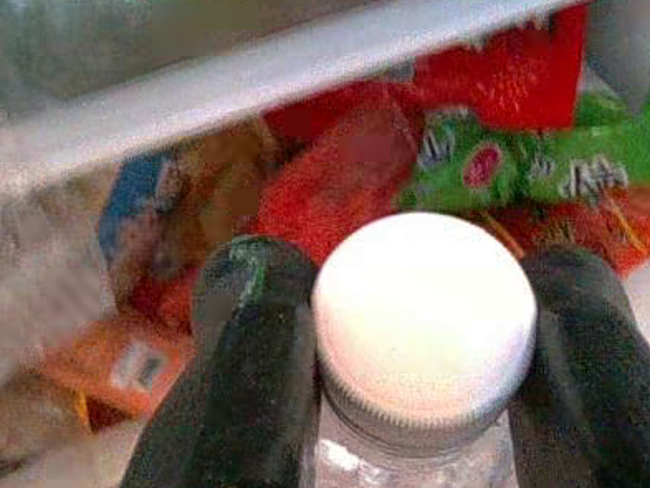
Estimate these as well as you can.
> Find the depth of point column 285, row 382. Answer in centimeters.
6.7 cm
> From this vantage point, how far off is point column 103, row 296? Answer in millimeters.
237 mm
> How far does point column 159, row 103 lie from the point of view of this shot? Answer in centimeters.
25.7 cm
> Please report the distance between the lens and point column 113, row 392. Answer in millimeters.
372 mm
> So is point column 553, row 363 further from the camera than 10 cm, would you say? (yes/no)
No
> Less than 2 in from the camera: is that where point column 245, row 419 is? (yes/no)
No
